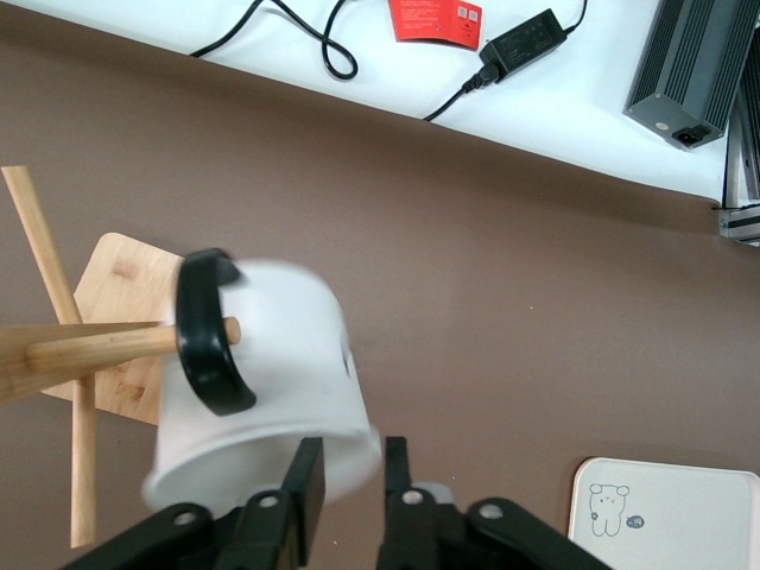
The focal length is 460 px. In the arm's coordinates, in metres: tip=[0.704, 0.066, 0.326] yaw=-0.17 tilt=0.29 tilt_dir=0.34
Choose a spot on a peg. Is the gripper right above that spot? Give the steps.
Peg: pixel (106, 348)
Going straight down, the gripper lands at: (347, 451)
Error right in the picture ≈ -0.084 m
Error up in the picture ≈ 0.042 m
Picture right, in the arm's axes = (cos(yaw), sin(yaw)) = (cos(-0.17), sin(-0.17)) = (0.986, -0.169)
Picture up, in the arm's axes = (-sin(yaw), cos(yaw)) = (0.169, 0.986)
Move = error right · picture right + error up · picture up = -0.084 · (0.986, -0.169) + 0.042 · (0.169, 0.986) = (-0.076, 0.056) m
Target = tip + move = (0.704, 0.066) + (-0.076, 0.056) = (0.628, 0.122) m
Distance to move = √((-0.076)² + 0.056²) = 0.094 m
Lined up (within 0.02 m)? 0.094 ≥ 0.02, so no
